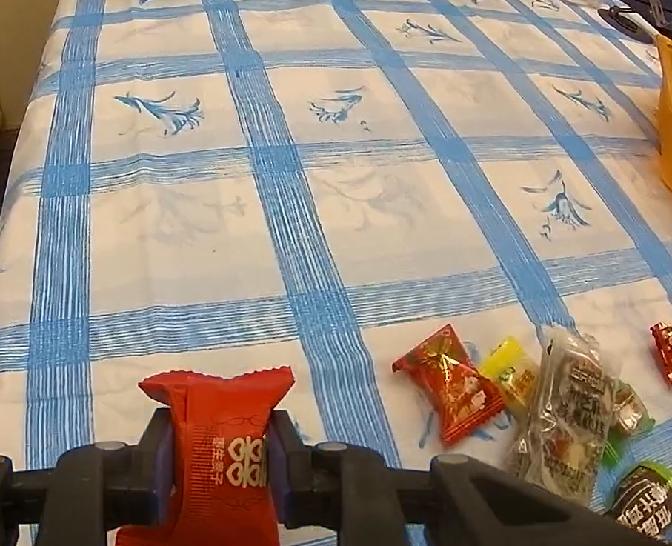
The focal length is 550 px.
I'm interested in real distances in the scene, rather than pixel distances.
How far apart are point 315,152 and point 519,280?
13.8cm

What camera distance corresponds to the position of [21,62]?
46.10 inches

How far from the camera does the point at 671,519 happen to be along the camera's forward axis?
7.51 inches

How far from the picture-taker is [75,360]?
0.706 feet

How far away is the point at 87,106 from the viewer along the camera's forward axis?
0.328 metres

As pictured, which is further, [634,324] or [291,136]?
[291,136]

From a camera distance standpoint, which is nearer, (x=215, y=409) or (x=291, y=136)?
(x=215, y=409)

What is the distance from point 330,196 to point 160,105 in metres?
0.133

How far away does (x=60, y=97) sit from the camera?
0.332m

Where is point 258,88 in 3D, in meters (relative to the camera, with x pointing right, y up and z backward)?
(-0.050, 0.127, -0.363)

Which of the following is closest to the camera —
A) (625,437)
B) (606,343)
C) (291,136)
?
(625,437)

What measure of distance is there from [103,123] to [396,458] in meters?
0.262

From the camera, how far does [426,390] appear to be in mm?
229

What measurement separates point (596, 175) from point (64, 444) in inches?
14.64

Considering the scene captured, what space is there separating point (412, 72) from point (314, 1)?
0.138m

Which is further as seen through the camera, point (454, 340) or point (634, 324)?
point (634, 324)

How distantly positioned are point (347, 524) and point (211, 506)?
6.2 centimetres

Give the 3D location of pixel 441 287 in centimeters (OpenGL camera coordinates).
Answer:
(5.3, -0.7, -27.5)

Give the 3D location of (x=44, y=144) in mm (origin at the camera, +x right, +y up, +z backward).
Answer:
(-176, 81, -300)

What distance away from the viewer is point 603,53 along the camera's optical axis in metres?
0.530

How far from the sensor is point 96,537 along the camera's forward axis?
6.4 centimetres

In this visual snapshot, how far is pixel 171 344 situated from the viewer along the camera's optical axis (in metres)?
0.229

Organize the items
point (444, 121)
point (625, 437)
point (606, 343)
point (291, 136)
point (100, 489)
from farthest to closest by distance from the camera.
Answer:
point (444, 121)
point (291, 136)
point (606, 343)
point (625, 437)
point (100, 489)
